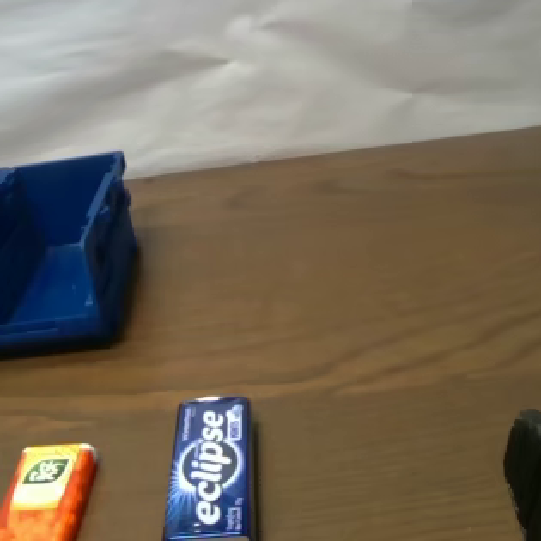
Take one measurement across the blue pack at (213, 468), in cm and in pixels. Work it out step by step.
Actual span ~ 3.8 cm
Edge pixels: (172, 468), (253, 468)
Span in the image = 253 - 172 = 81 px
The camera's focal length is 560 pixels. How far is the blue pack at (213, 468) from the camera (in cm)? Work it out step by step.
Distance from the camera = focal length * actual span / span in the image = 560 * 3.8 / 81 = 26.3 cm
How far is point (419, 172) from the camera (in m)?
0.557
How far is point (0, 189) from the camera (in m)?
0.441
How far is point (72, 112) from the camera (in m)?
0.585
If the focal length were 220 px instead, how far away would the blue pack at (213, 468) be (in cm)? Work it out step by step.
Distance from the camera = focal length * actual span / span in the image = 220 * 3.8 / 81 = 10.3 cm
